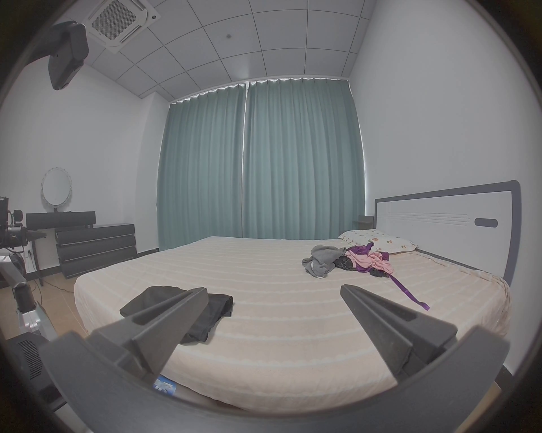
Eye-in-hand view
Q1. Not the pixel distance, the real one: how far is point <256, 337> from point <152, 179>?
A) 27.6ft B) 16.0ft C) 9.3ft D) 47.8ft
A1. C) 9.3ft

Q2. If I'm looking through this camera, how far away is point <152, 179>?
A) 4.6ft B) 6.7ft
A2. B) 6.7ft

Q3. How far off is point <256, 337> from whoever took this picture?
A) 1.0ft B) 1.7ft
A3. A) 1.0ft

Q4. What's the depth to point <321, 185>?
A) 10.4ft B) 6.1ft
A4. B) 6.1ft

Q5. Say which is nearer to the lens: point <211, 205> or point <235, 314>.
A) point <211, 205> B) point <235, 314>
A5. B) point <235, 314>

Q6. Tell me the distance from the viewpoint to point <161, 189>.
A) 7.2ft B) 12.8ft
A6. A) 7.2ft

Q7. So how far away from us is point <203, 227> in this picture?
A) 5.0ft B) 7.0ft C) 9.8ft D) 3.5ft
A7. B) 7.0ft

